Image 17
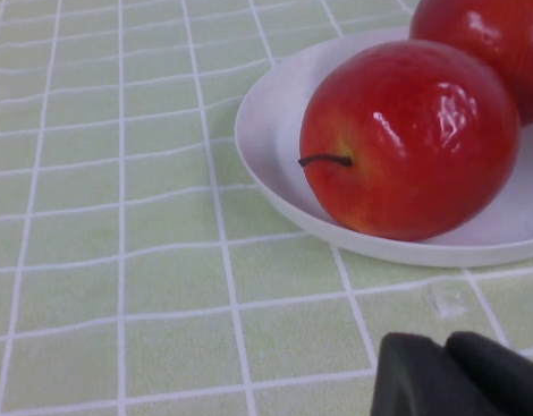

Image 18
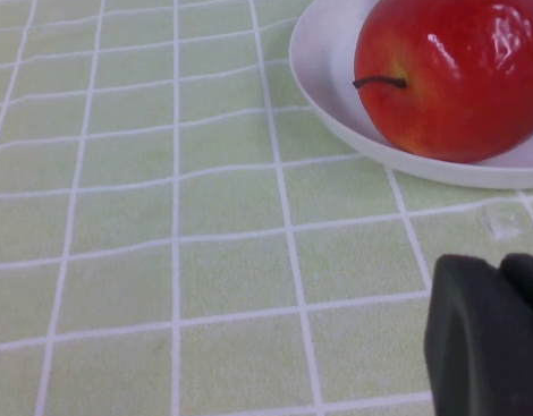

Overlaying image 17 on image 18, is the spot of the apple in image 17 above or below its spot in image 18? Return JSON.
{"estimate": "below"}

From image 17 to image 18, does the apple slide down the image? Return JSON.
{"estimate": "no"}

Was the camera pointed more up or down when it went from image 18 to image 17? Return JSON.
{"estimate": "up"}

